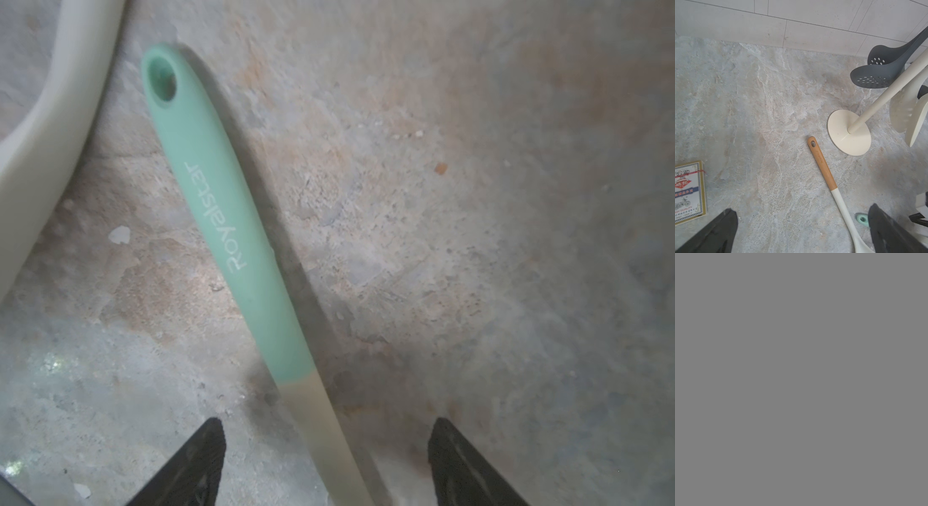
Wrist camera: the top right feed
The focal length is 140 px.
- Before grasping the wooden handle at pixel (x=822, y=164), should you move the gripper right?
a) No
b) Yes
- b)
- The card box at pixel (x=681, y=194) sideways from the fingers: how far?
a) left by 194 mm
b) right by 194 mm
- a)
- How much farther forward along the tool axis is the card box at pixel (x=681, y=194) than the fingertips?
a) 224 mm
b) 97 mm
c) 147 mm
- b)
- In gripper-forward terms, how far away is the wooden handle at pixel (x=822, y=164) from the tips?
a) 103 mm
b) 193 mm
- b)
